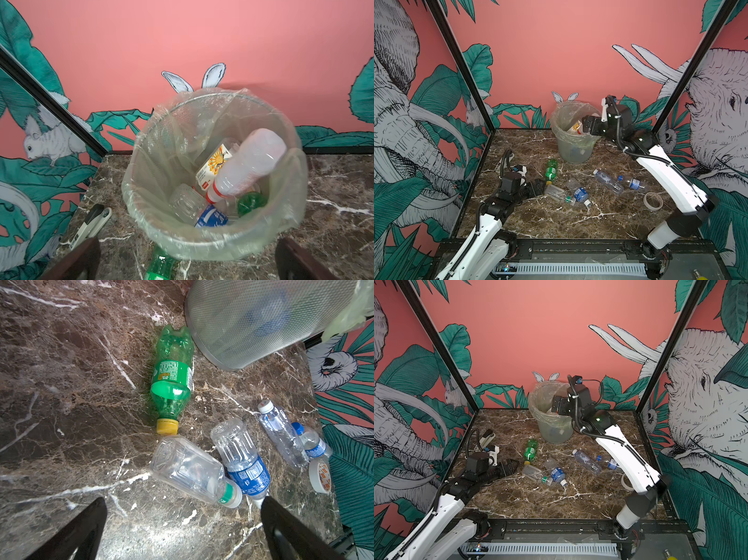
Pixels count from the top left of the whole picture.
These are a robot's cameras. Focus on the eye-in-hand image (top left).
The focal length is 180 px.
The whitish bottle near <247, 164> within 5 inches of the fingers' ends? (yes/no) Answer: no
